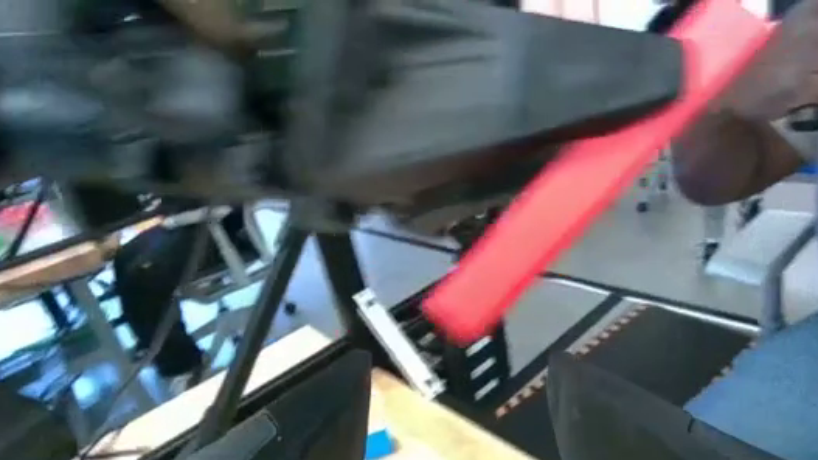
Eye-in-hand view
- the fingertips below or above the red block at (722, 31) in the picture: below
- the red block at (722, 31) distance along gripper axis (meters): 0.024
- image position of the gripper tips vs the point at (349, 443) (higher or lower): higher
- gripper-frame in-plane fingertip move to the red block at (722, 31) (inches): right 2.2 / up 2.8
